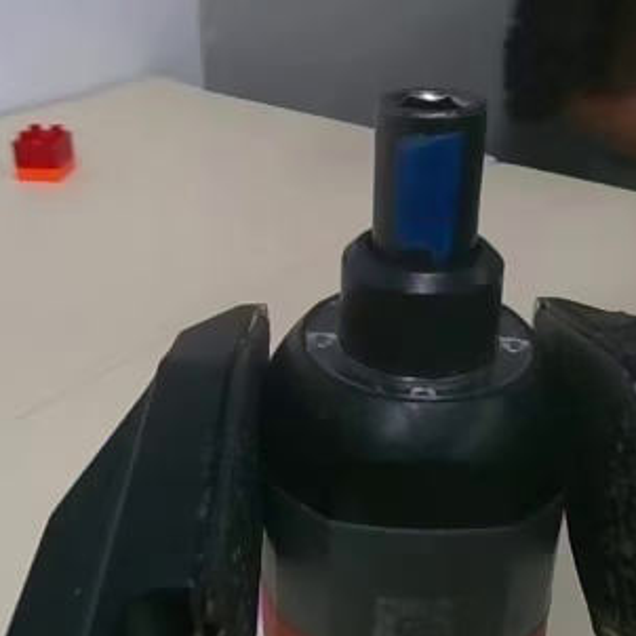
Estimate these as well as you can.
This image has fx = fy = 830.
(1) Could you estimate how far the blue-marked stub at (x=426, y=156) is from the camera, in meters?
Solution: 0.075 m.
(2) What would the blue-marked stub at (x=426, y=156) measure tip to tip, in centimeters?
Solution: 1.1 cm.
